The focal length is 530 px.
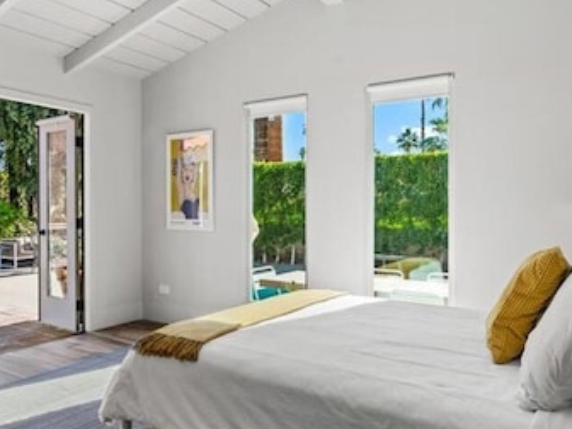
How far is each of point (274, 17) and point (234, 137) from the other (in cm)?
109

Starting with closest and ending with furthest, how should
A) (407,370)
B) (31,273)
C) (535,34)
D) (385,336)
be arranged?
(407,370), (385,336), (535,34), (31,273)

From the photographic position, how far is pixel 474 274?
3.82 metres

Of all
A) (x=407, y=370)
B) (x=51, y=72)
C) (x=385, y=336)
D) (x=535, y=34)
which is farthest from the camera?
(x=51, y=72)

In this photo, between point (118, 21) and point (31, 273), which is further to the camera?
point (31, 273)

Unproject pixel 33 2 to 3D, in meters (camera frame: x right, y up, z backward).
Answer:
(-1.84, 1.54, -3.64)

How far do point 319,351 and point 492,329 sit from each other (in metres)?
0.66

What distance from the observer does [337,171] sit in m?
4.28

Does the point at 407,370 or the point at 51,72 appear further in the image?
the point at 51,72

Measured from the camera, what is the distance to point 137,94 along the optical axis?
5309mm

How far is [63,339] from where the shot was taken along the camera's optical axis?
180 inches

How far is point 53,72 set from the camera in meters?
4.47

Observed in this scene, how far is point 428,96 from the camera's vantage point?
4.01 meters

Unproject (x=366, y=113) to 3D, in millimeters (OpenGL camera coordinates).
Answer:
(609, 787, -4164)

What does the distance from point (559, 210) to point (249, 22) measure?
2.87 m

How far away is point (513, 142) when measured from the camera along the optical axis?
3670mm

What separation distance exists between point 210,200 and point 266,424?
3.16 metres

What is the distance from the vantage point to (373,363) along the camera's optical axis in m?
2.03

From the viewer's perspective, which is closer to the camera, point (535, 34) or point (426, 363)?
point (426, 363)

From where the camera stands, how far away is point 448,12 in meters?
3.82

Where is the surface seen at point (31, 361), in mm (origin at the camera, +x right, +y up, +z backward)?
(-1977, -1142, -3923)

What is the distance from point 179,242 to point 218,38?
198 centimetres

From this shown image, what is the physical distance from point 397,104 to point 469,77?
1.78 ft
